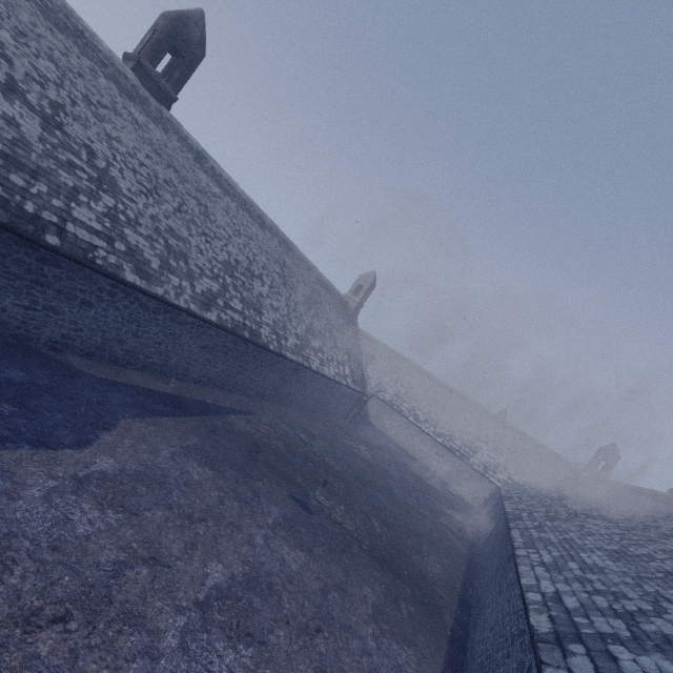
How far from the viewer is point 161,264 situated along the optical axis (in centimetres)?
1188

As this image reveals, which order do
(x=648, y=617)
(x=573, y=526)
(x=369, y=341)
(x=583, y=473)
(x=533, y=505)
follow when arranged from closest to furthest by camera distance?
(x=648, y=617), (x=573, y=526), (x=533, y=505), (x=583, y=473), (x=369, y=341)

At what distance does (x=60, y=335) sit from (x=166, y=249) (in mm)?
4424

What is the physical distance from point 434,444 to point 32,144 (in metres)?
36.3

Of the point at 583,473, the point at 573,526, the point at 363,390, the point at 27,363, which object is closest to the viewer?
the point at 27,363

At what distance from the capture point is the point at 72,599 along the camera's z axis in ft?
15.3

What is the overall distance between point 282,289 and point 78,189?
11439mm

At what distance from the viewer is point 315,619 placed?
7.10m

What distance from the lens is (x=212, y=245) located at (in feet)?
49.6

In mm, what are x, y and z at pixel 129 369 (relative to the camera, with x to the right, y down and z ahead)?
(-7431, 1191, 12102)

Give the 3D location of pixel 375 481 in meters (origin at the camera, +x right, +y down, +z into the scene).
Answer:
(2.22, 8.14, 18.94)

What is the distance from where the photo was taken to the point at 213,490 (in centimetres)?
887

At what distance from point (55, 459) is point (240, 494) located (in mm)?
4495

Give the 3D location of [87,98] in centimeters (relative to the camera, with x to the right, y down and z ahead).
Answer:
(-816, -782, 1105)

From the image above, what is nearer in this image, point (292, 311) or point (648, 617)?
point (648, 617)

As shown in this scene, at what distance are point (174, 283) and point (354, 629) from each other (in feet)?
37.9

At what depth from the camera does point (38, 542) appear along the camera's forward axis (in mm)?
5055

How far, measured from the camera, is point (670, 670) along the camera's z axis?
462 cm

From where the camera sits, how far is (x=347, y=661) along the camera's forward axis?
664cm

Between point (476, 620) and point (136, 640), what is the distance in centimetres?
1032

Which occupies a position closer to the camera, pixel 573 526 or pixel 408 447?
pixel 573 526

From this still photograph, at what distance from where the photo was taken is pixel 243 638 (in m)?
5.72

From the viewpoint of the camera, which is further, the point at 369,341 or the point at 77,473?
the point at 369,341
